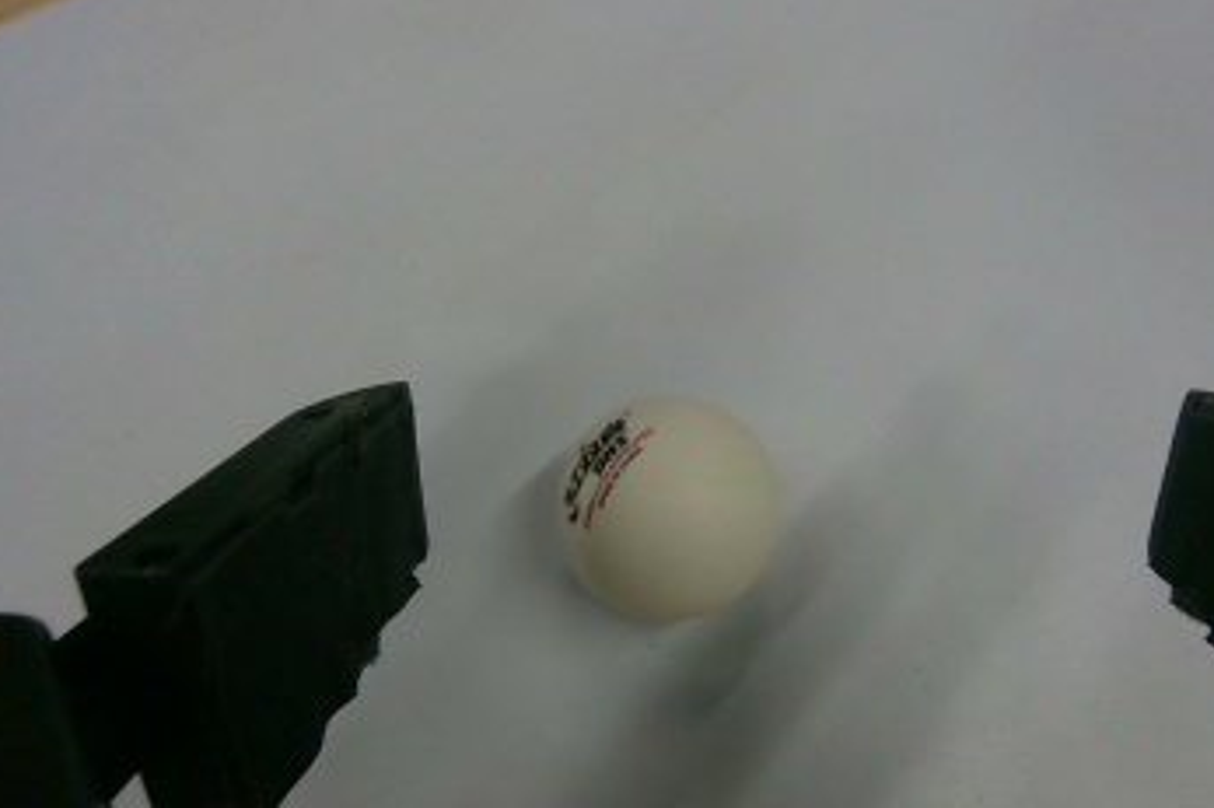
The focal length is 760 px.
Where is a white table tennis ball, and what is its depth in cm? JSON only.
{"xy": [669, 491], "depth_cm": 12.1}
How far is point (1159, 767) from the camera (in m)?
0.14
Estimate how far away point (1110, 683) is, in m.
0.15
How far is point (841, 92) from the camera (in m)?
0.22
